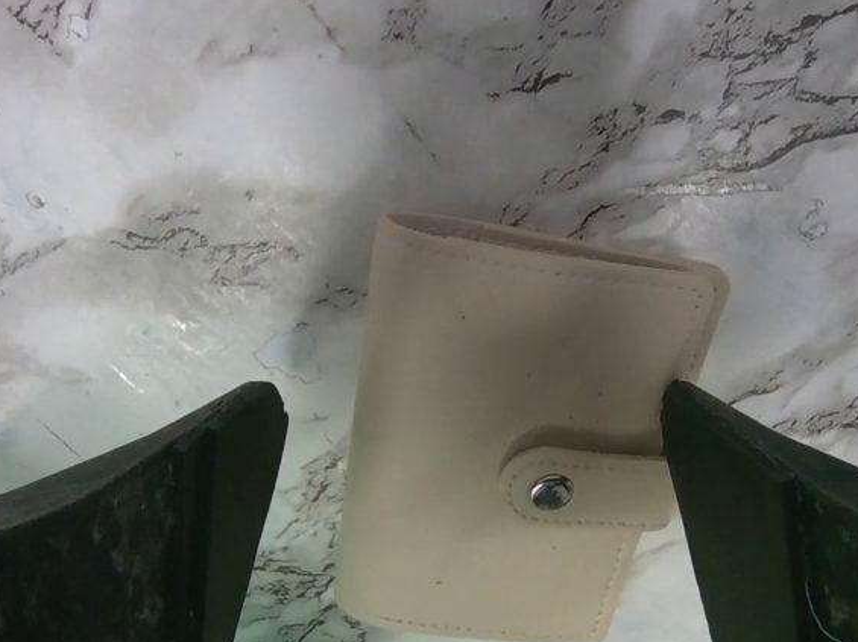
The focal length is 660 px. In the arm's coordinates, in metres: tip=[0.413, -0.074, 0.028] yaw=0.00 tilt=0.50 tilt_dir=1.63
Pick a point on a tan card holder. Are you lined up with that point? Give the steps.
Tan card holder: at (535, 336)
Spot straight below the gripper: (469, 396)
Error right in the image ≈ 0.015 m
Error up in the image ≈ 0.018 m
Image right, in the arm's axes = (cos(yaw), sin(yaw)) = (cos(0.00), sin(0.00)) = (1.000, 0.000)
Image up, in the arm's axes = (-sin(yaw), cos(yaw)) = (0.000, 1.000)
Move = error right × image right + error up × image up = 0.015 × (1.000, 0.000) + 0.018 × (0.000, 1.000) = (0.015, 0.018) m
Goal = tip + move = (0.413, -0.074) + (0.015, 0.018) = (0.428, -0.056) m
Length of the move = √(0.015² + 0.018²) = 0.023 m
Lined up (within 0.02 m)? 0.023 ≥ 0.02, so no
